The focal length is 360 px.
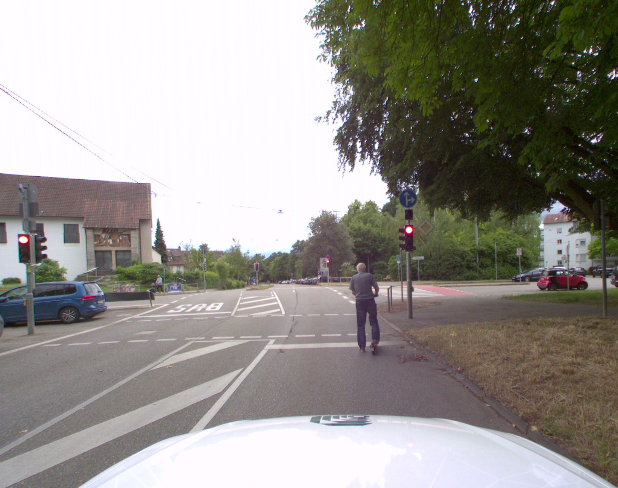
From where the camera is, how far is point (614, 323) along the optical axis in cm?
703

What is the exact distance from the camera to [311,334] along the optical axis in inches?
376

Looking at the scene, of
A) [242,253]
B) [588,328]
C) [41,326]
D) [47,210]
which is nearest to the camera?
[588,328]

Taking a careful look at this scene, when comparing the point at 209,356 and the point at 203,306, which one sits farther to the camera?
the point at 203,306

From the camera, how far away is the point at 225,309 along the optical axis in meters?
17.2

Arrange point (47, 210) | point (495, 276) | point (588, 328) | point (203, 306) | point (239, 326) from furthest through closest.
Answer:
point (47, 210) > point (495, 276) > point (203, 306) > point (239, 326) > point (588, 328)

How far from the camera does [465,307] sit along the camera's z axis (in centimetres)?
1399

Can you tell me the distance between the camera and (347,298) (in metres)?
21.8

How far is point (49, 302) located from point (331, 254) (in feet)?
130

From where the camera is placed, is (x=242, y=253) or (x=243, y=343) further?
(x=242, y=253)

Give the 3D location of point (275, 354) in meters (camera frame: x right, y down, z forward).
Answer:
(-0.66, 2.21, 7.27)

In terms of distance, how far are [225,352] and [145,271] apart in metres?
32.4

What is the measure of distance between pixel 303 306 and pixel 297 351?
1011 centimetres

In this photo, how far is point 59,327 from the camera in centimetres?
1359

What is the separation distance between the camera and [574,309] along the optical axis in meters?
10.9

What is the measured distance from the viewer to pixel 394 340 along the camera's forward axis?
8.39 meters

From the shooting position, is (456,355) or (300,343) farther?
(300,343)

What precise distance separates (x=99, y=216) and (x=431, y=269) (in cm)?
3954

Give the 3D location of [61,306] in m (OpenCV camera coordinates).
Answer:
(-9.31, 2.41, 14.36)

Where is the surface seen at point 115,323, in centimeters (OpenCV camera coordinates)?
(-703, 293, 1371)

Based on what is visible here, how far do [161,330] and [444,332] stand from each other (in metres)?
8.26

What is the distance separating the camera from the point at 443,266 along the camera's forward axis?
41.2 meters

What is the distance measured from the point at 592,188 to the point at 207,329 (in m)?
15.3
